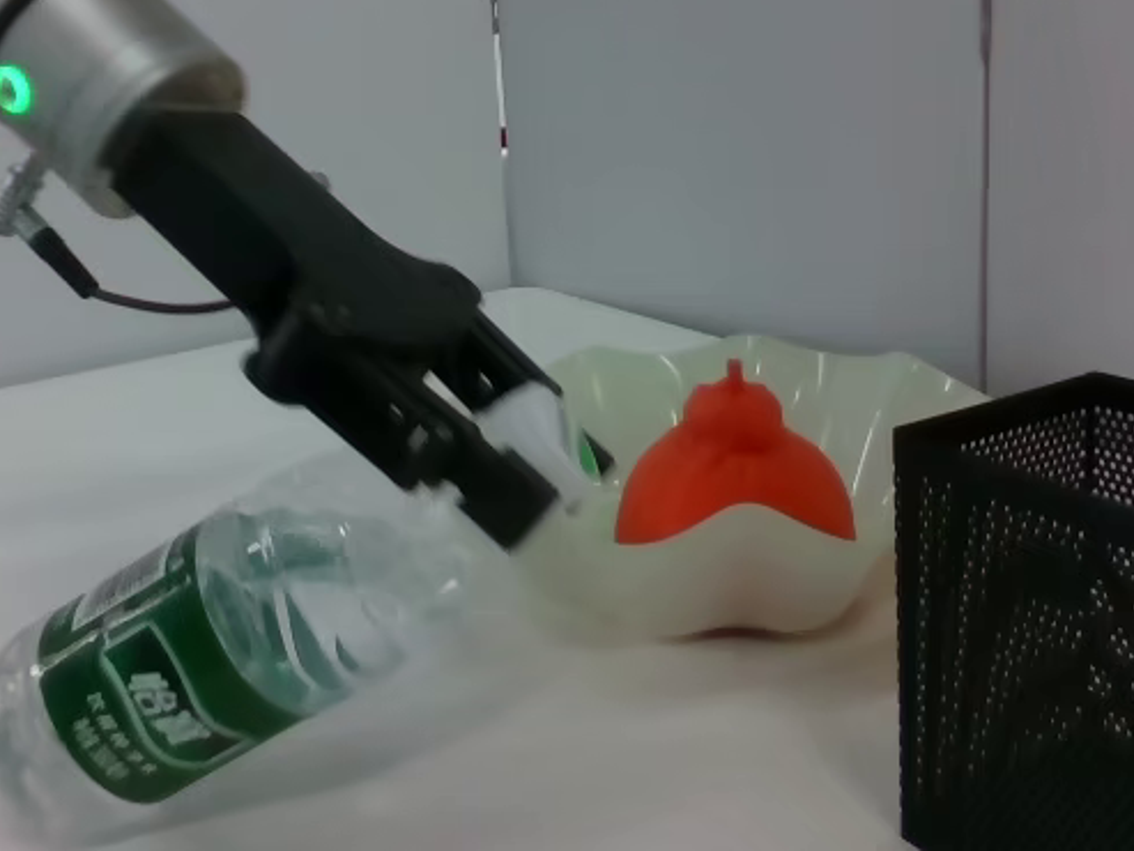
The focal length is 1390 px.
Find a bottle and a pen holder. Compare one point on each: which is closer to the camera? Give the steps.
Bottle: pixel (288, 603), depth ~ 34.1 cm
Pen holder: pixel (1029, 495), depth ~ 30.5 cm
Compare the depths: 30.5 < 34.1
Closer: pen holder
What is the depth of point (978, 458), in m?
0.316
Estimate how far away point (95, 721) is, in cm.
35.6
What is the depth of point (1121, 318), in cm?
63.8
